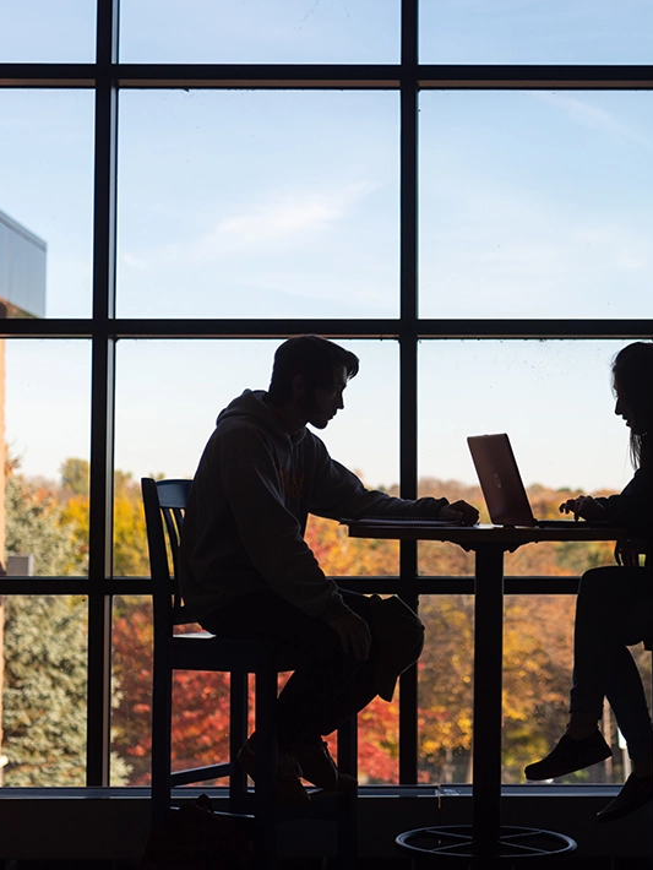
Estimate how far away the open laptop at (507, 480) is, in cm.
326.6
